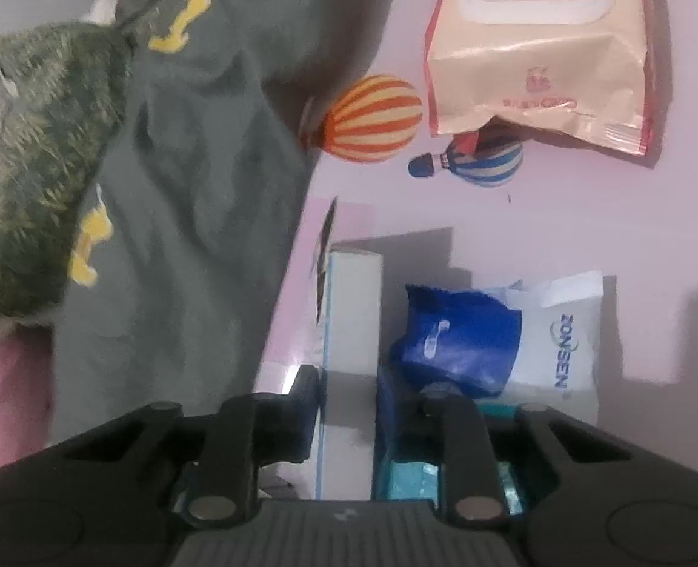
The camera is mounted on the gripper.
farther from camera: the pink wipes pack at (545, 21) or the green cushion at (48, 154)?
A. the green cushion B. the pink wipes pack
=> A
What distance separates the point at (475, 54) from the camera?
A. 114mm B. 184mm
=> B
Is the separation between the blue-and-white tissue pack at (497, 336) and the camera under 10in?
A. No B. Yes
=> B
